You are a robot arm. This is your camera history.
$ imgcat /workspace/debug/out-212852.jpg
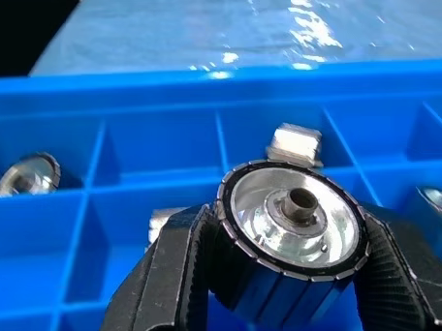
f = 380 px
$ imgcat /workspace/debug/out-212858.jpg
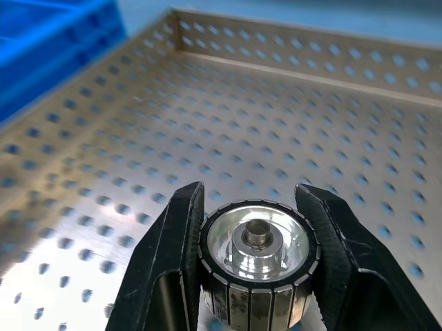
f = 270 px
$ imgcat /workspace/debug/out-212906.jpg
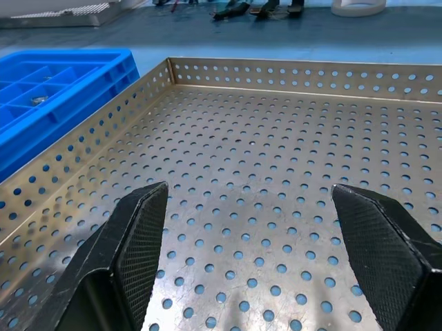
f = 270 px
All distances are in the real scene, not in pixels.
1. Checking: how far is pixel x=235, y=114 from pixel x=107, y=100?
About 0.158 metres
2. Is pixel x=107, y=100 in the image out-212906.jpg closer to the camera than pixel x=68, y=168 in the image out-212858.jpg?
Nope
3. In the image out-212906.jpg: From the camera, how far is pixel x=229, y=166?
About 0.257 metres
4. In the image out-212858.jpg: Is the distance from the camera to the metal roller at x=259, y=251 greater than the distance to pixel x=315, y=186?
Nope
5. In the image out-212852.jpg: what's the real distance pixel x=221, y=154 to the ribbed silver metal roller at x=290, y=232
About 0.092 metres
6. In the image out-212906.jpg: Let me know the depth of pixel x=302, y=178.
About 0.233 metres
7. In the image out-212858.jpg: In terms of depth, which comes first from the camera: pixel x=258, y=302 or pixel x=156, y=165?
Pixel x=258, y=302
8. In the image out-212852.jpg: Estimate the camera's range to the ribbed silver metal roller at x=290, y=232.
About 0.081 metres
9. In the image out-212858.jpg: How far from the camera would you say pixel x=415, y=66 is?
About 0.208 metres
